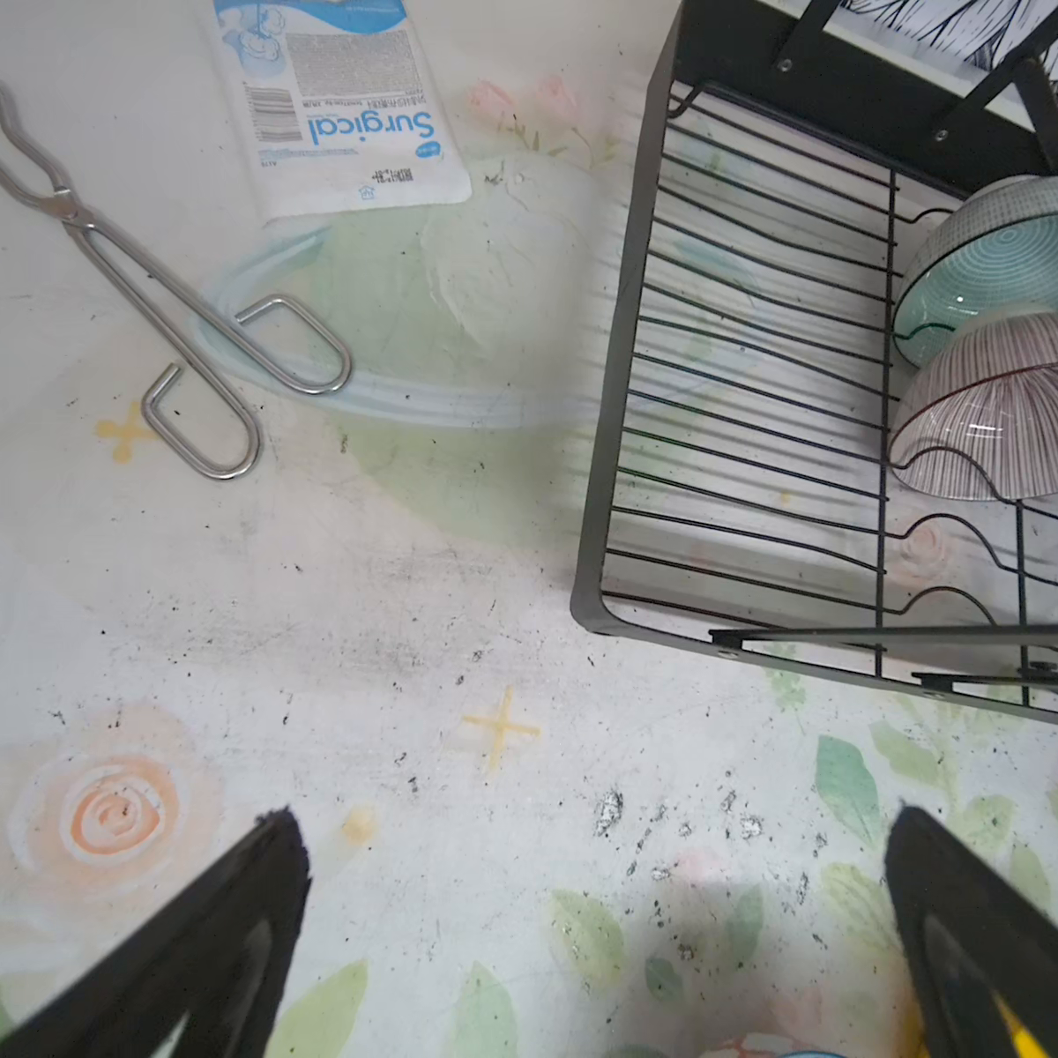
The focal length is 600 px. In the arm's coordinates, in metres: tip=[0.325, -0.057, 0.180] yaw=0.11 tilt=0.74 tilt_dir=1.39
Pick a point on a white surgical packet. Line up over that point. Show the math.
White surgical packet: pixel (341, 126)
Going straight down, the gripper lands at: (492, 737)
Offset right in the picture ≈ -0.081 m
Offset up in the picture ≈ 0.256 m
Picture right, in the arm's axes = (cos(yaw), sin(yaw)) = (cos(0.11), sin(0.11)) = (0.994, 0.110)
Picture up, in the arm's axes = (-sin(yaw), cos(yaw)) = (-0.110, 0.994)
Move = offset right × picture right + offset up × picture up = -0.081 × (0.994, 0.110) + 0.256 × (-0.110, 0.994) = (-0.109, 0.246) m
New position = tip + move = (0.325, -0.057) + (-0.109, 0.246) = (0.216, 0.189) m
Distance to move = √((-0.109)² + 0.246²) = 0.269 m
Already lined up (within 0.02 m)? 0.269 ≥ 0.02, so no
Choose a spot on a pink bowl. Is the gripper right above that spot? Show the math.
Pink bowl: pixel (1035, 402)
Going straight down, the gripper lands at: (492, 737)
Offset right in the picture ≈ 0.265 m
Offset up in the picture ≈ 0.150 m
Picture right, in the arm's axes = (cos(yaw), sin(yaw)) = (cos(0.11), sin(0.11)) = (0.994, 0.110)
Picture up, in the arm's axes = (-sin(yaw), cos(yaw)) = (-0.110, 0.994)
Move = offset right × picture right + offset up × picture up = 0.265 × (0.994, 0.110) + 0.150 × (-0.110, 0.994) = (0.247, 0.178) m
New position = tip + move = (0.325, -0.057) + (0.247, 0.178) = (0.572, 0.121) m
Distance to move = √(0.247² + 0.178²) = 0.304 m
Lined up (within 0.02 m)? 0.304 ≥ 0.02, so no
